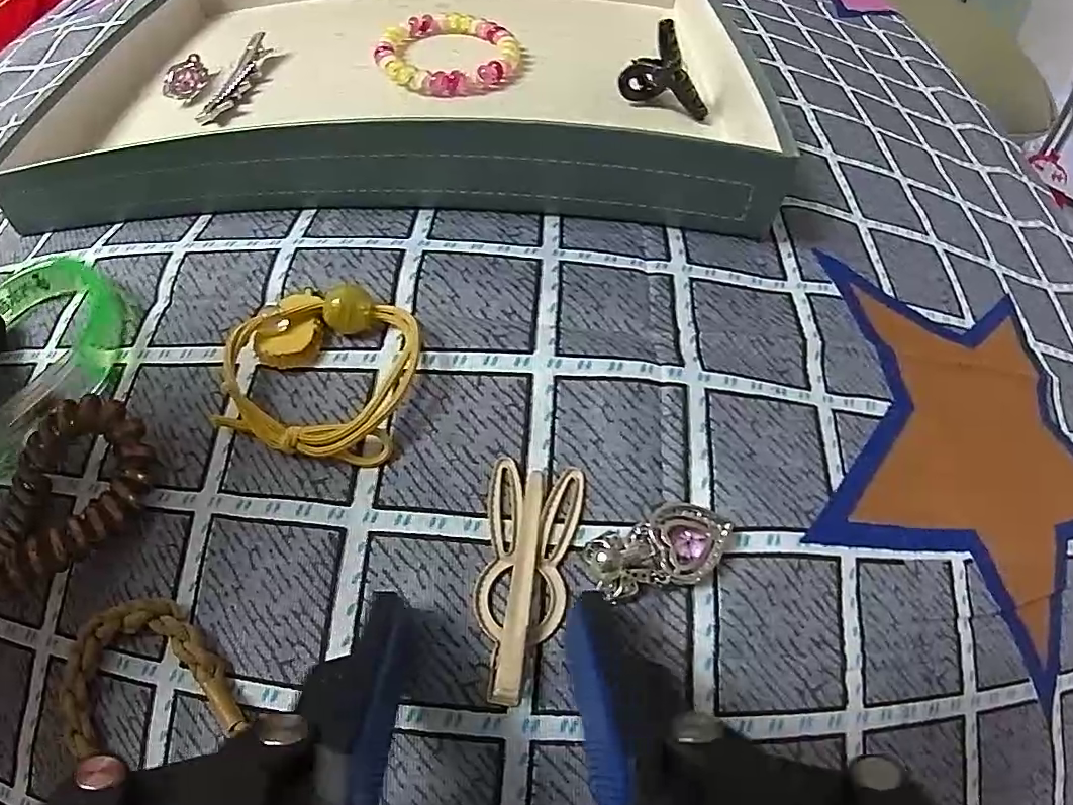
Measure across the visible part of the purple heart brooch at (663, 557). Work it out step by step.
True size ≈ 1.7 cm
Endpoints: (645, 521), (679, 587)
Size in the image = √((679 − 645)² + (587 − 521)²) = 74 px
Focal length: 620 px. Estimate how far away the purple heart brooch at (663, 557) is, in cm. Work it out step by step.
Distance = focal length × true size / size in the image = 620 × 1.7 / 74 = 14.2 cm
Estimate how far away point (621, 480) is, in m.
0.14
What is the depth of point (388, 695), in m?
0.09
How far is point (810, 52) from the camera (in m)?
0.27
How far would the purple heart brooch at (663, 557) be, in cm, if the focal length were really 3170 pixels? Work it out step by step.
Distance = focal length × true size / size in the image = 3170 × 1.7 / 74 = 72.8 cm
